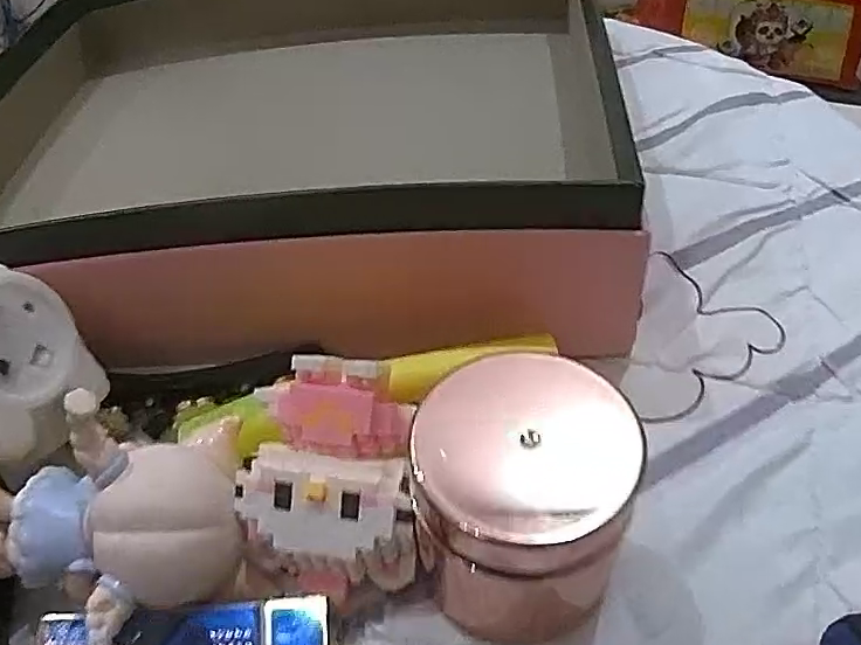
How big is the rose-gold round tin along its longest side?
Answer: 6.3cm
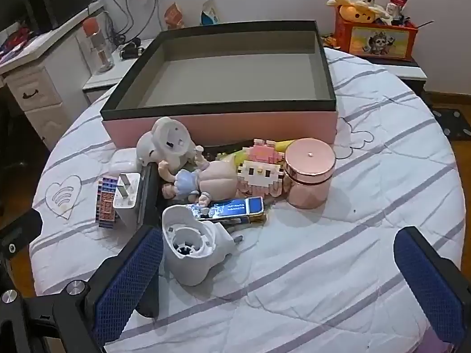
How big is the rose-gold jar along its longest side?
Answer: 6.5cm
